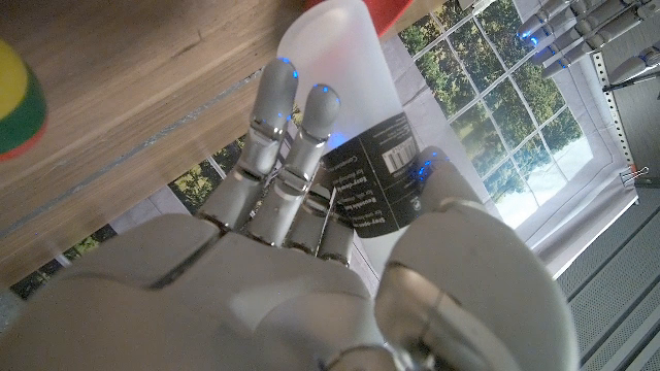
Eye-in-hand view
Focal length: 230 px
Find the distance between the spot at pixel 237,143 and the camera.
Somewhere near 58.3 cm.
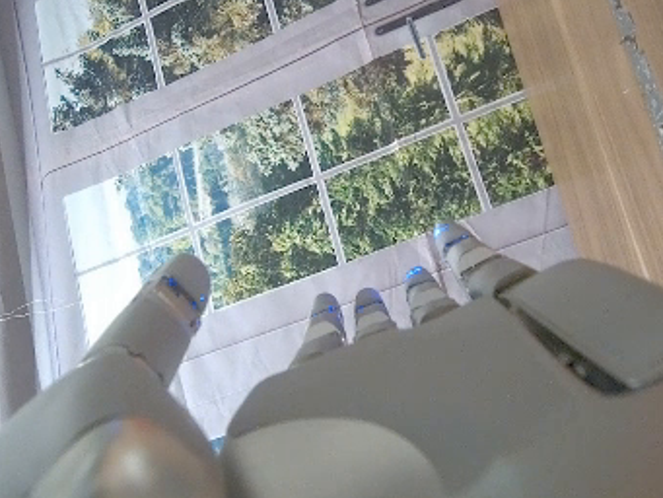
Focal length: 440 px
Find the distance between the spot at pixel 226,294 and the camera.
Somewhere near 61.5 cm.
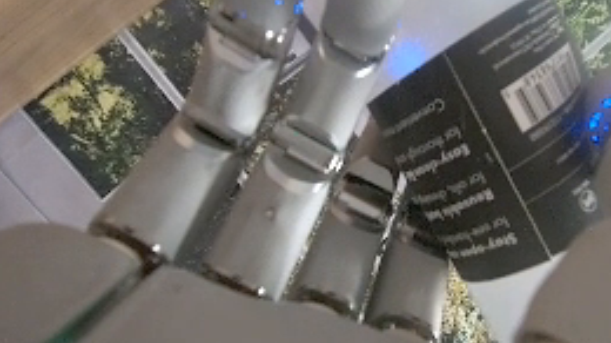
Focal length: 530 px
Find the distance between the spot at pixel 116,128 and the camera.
Somewhere near 55.9 cm.
